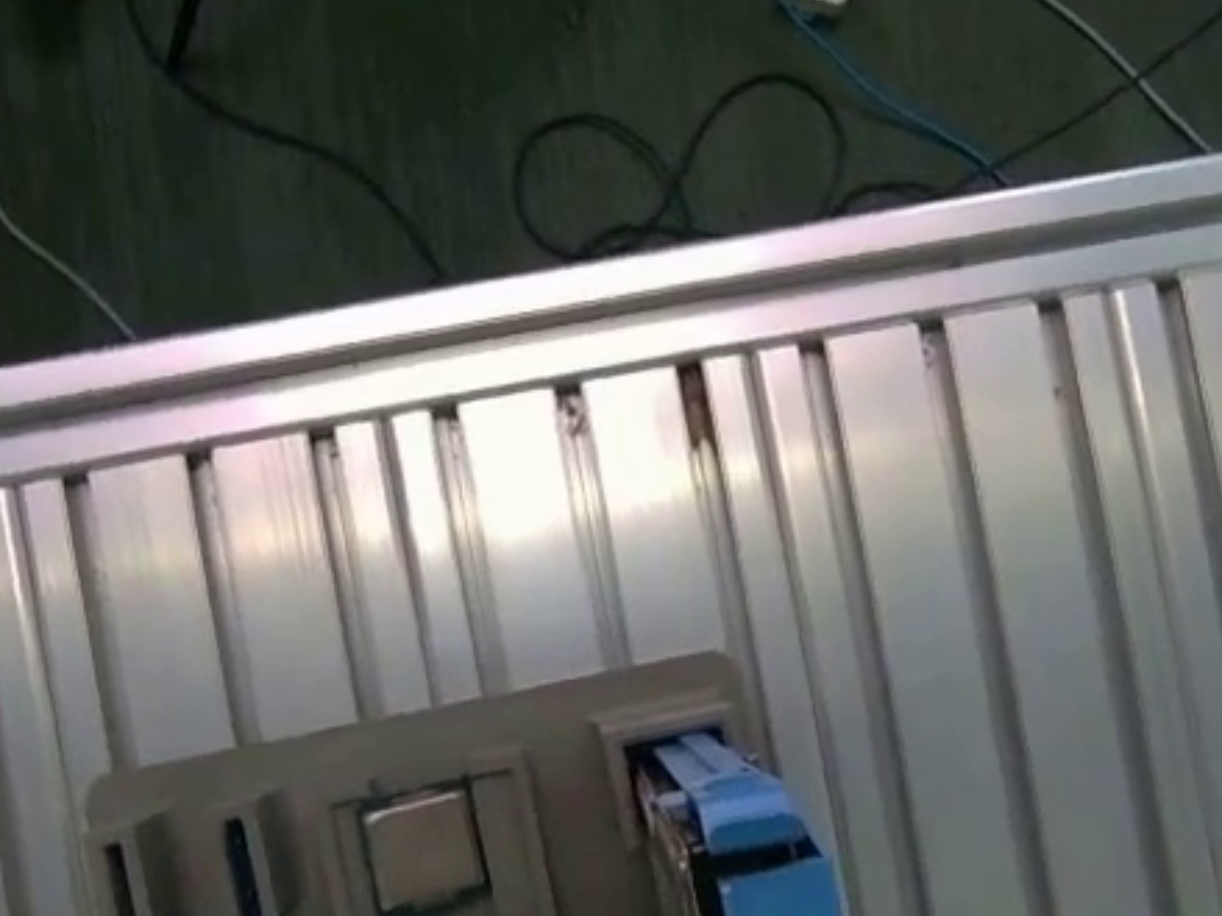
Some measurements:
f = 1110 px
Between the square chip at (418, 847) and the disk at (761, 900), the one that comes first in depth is the disk.
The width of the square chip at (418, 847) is 1.3 in.
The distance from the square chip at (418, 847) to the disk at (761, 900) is 6.4 in.
